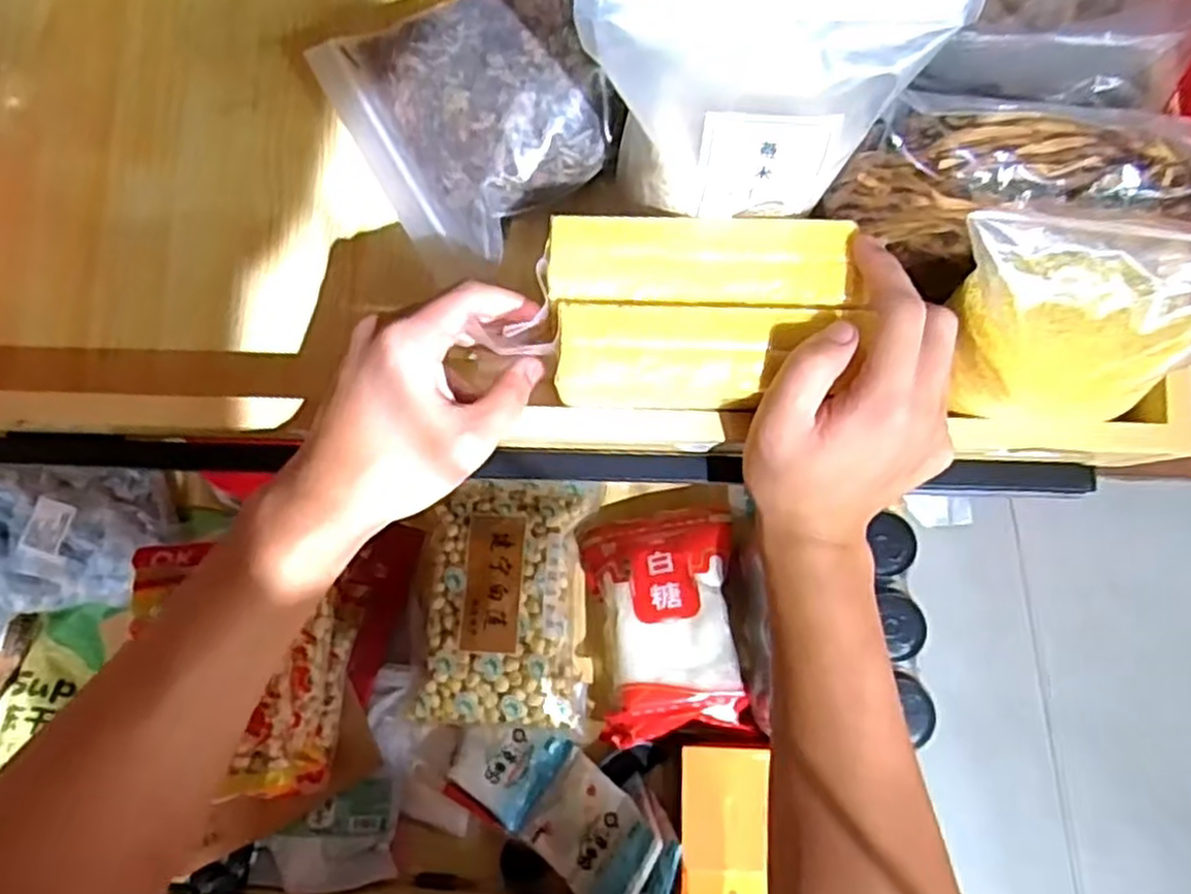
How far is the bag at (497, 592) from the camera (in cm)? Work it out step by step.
Edges: (513, 480), (513, 726)
Physical size ≈ 20.3 cm
Size in pixels = 726 − 480 = 246 px
Focal length ≈ 790 px
Distance = focal length × physical size ÷ size in pixels = 790 × 20.3 ÷ 246 = 65.2 cm
